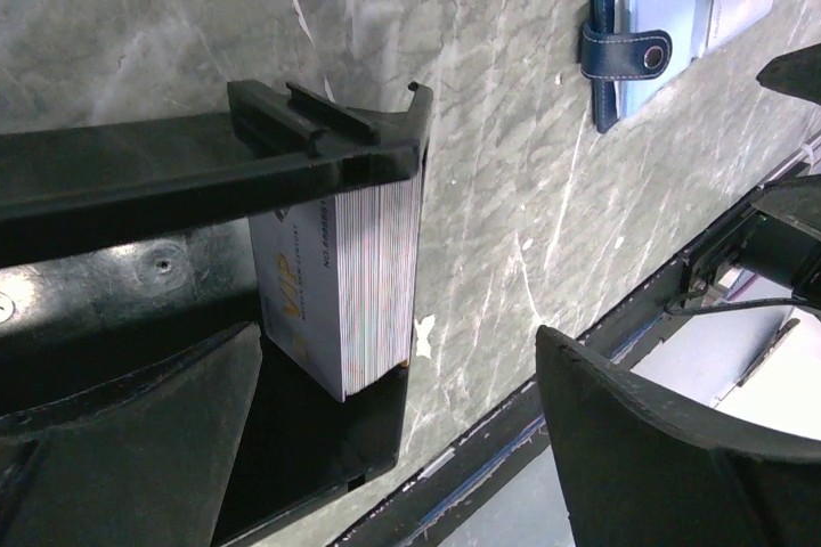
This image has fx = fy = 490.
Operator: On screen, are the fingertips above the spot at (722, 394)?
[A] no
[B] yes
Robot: B
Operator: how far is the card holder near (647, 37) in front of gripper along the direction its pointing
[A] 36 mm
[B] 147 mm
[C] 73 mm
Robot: B
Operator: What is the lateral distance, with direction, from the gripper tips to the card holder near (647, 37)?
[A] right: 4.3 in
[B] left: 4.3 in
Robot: A
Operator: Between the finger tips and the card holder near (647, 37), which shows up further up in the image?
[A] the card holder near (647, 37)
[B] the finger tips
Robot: A
